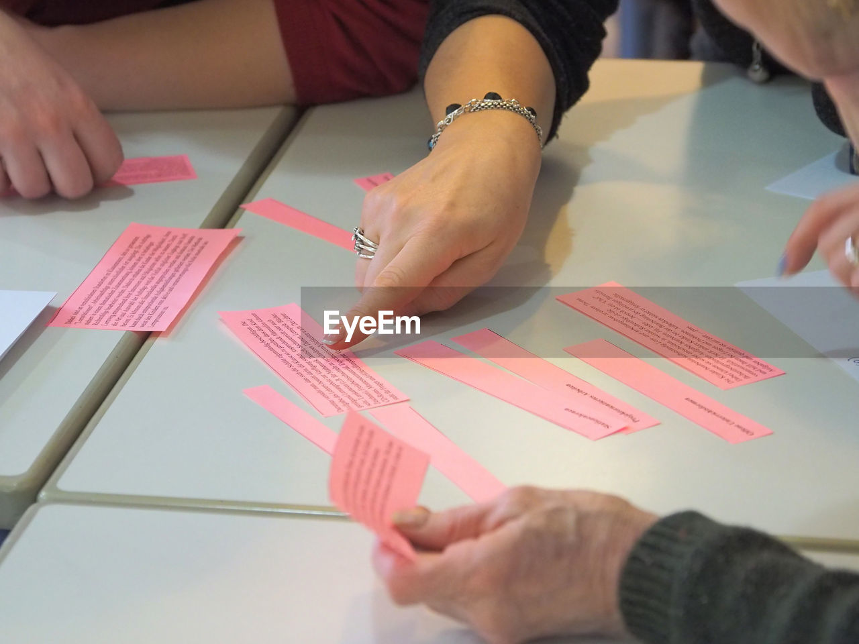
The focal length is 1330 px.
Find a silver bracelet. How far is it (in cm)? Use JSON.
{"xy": [483, 106], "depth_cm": 93.6}
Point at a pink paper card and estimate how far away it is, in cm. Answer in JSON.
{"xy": [513, 390], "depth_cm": 76.6}
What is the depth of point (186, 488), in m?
0.704
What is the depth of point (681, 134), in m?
1.078
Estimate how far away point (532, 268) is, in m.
0.892
